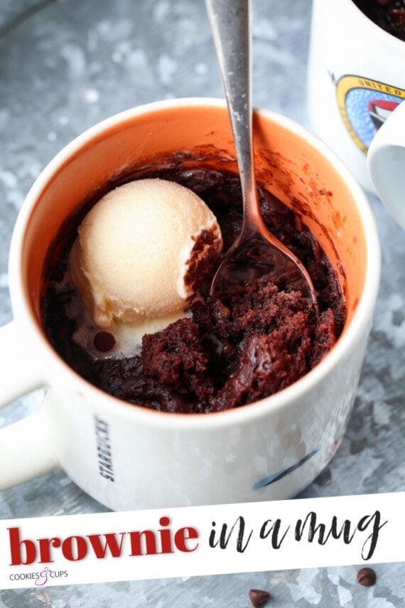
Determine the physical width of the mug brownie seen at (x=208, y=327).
Around 7.7 cm.
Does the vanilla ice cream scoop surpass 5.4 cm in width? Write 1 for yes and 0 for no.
0
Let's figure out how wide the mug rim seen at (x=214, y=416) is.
Around 8.6 cm.
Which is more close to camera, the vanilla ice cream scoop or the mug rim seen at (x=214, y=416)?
The mug rim.
